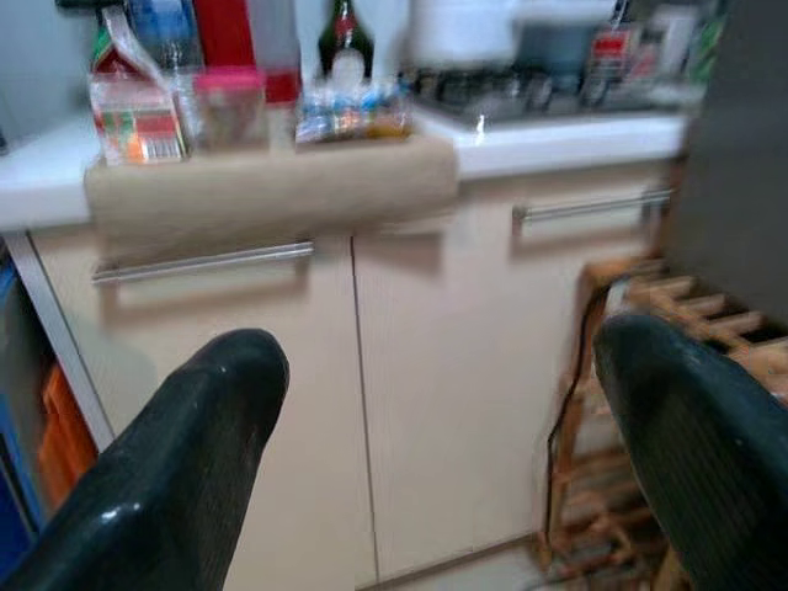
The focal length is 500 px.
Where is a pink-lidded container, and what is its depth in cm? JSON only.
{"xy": [228, 92], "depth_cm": 44.5}
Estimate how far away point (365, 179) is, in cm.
48.1
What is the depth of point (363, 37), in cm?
83.2
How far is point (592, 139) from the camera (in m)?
0.551
